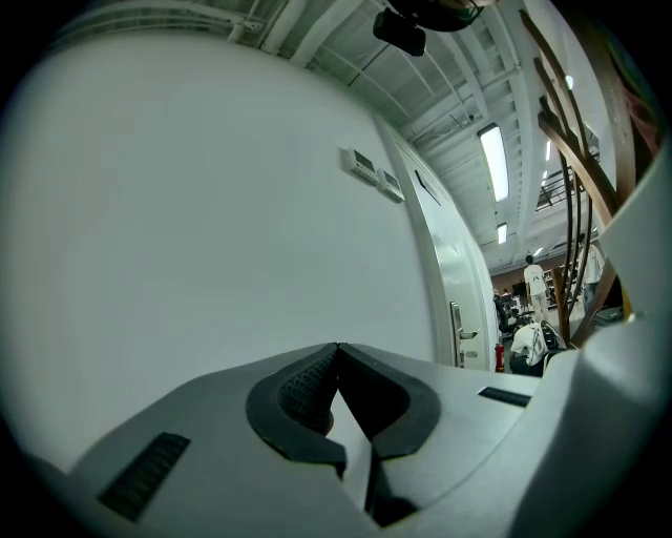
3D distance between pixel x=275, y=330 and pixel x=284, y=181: 19.5cm.
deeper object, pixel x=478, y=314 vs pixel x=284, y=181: Pixel x=478, y=314.
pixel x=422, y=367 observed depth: 6.7cm.
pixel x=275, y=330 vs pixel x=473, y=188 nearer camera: Pixel x=275, y=330.
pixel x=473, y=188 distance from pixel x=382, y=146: 239.3cm.
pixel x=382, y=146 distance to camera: 54.3cm.
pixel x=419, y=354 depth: 28.8cm.
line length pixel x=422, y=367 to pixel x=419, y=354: 29.0cm.
